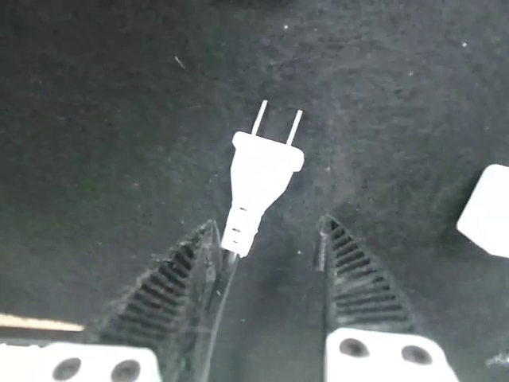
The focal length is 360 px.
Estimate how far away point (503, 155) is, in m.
0.140
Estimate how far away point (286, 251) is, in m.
0.152
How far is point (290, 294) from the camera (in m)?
0.160
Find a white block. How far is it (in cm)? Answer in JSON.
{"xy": [487, 212], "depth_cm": 13.8}
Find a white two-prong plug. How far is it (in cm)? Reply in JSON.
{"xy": [261, 179], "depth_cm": 12.8}
